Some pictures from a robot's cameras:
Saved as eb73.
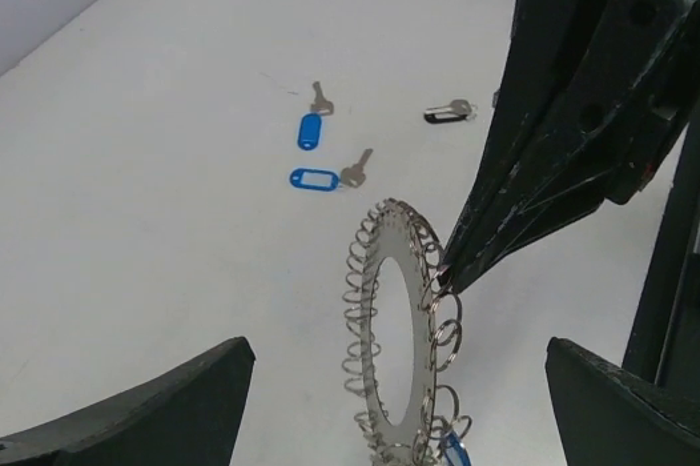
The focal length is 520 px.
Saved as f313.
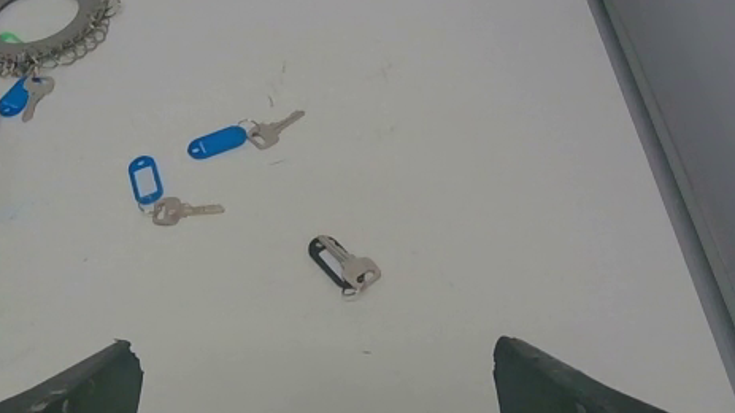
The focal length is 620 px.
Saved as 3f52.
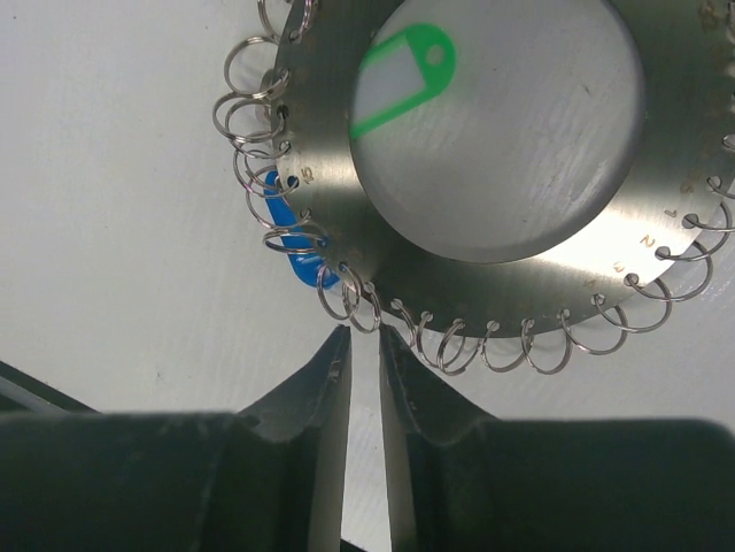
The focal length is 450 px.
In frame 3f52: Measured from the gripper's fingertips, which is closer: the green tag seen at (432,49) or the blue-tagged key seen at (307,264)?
the blue-tagged key
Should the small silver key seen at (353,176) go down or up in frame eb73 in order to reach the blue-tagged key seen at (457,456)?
down
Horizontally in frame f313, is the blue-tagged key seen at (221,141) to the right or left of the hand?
left
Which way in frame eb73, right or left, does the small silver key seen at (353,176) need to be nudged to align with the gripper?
right
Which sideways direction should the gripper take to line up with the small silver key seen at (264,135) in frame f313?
left
